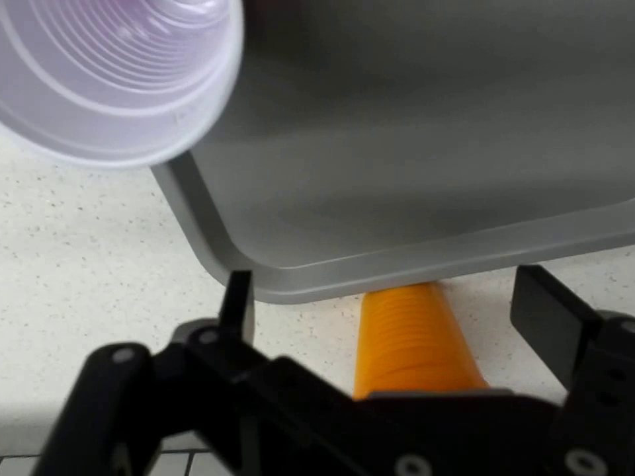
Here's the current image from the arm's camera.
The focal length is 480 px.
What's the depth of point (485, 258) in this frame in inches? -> 11.7
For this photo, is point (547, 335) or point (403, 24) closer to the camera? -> point (547, 335)
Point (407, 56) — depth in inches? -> 9.6
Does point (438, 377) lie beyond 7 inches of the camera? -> yes
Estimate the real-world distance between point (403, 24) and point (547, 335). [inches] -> 6.4
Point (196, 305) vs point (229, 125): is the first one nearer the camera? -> no
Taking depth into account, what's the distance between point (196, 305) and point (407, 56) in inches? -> 8.8
